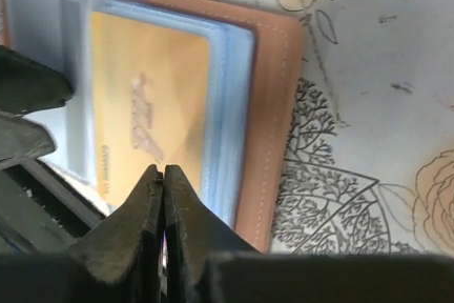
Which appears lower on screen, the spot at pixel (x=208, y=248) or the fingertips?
In the 2D image, the spot at pixel (x=208, y=248) appears lower than the fingertips.
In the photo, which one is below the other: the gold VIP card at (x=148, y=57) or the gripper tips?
The gripper tips appear below the gold VIP card at (x=148, y=57) in the photo.
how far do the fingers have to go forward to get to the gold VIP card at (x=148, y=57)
3.9 centimetres ahead.
